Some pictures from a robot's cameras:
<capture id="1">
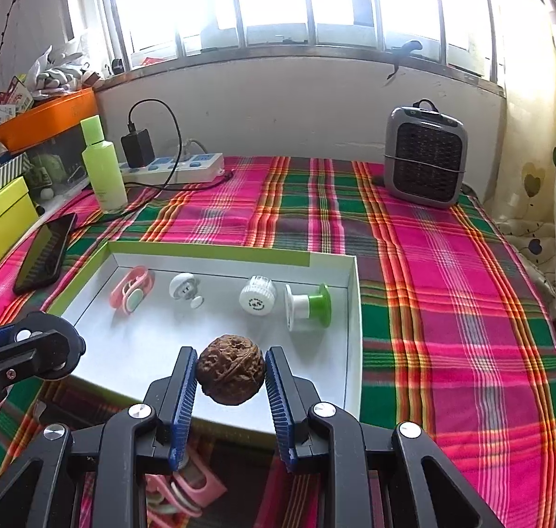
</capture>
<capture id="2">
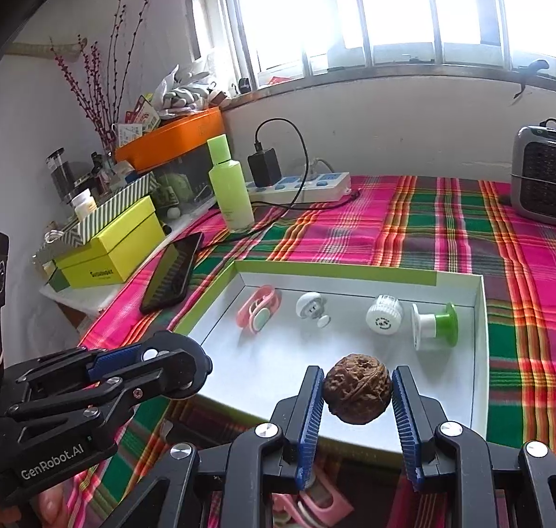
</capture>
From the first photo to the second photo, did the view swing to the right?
no
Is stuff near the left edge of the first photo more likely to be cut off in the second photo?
no
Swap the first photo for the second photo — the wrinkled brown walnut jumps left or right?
right
